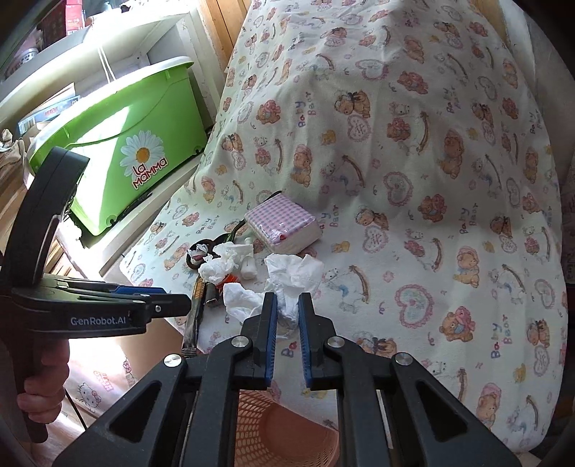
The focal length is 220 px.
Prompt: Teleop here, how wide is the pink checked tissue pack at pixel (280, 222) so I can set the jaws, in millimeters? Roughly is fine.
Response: 53

